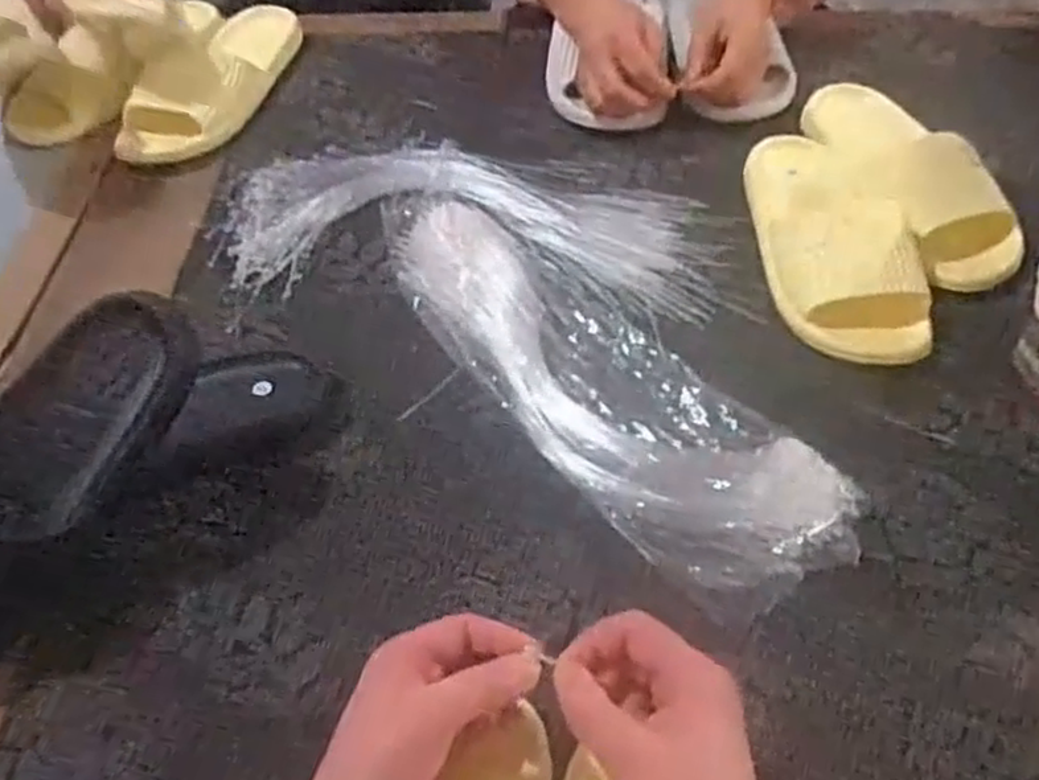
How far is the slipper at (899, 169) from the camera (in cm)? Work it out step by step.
Opposite edges: (840, 82), (1007, 280)
Real size parallel to the image plane ≈ 21.7 cm
Apparent size = √((1007 - 840)² + (280 - 82)²) = 259 px
Focal length ≈ 920 px
Distance from the camera = focal length · real size / apparent size = 920 · 21.7 / 259 = 77.1 cm
